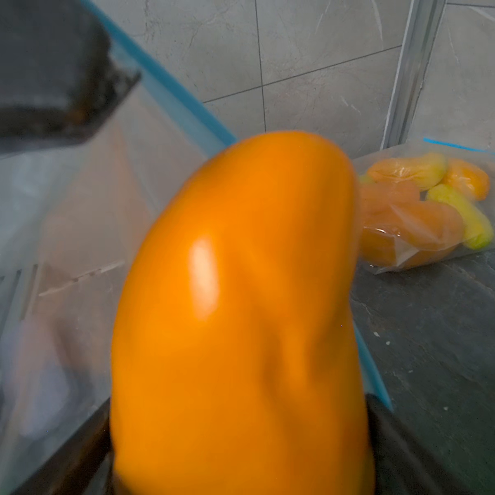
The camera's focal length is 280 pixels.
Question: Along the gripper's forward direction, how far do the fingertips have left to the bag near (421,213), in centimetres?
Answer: 24.9cm

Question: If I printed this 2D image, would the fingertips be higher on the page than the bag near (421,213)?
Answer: no

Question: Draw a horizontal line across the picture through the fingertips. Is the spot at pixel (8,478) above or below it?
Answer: below

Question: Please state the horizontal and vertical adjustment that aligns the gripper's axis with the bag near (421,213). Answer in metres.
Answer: 0.201m to the right, 0.025m down

